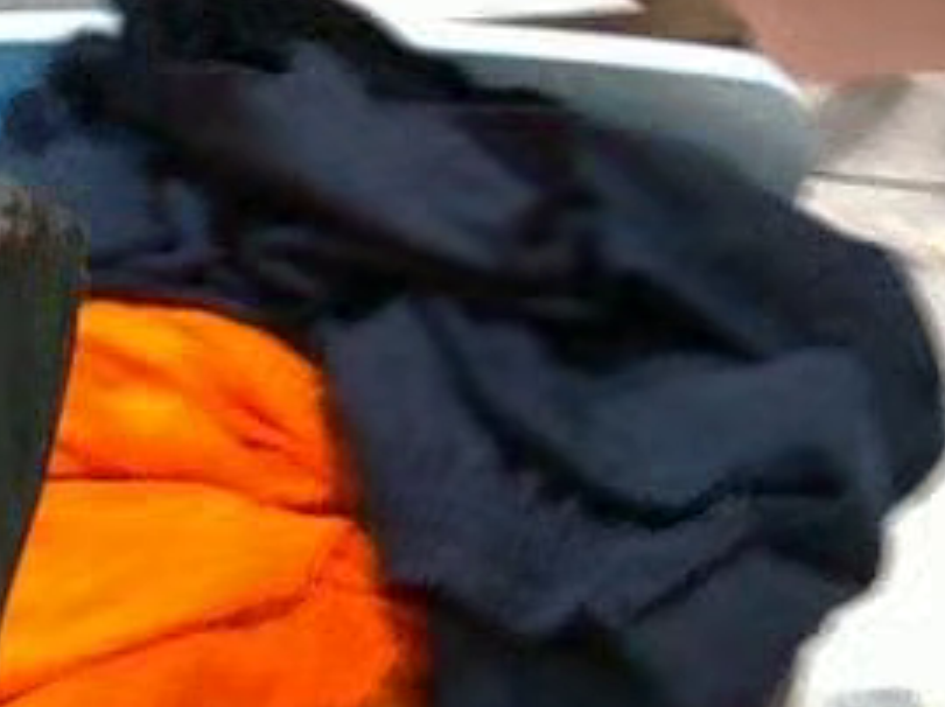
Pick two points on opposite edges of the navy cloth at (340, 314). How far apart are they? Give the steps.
Actual span ~ 29.0 cm
Edges: (5, 132), (850, 593)
Apparent span = sqrt((850 - 5)**2 + (593 - 132)**2) = 963 px
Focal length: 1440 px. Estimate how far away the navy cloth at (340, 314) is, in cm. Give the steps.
Distance from the camera = focal length * actual span / apparent span = 1440 * 29.0 / 963 = 43.4 cm
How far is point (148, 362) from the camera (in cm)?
39.8
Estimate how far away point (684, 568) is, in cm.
35.9
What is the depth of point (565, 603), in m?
0.373
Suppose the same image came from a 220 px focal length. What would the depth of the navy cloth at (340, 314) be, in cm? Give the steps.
Distance from the camera = focal length * actual span / apparent span = 220 * 29.0 / 963 = 6.6 cm
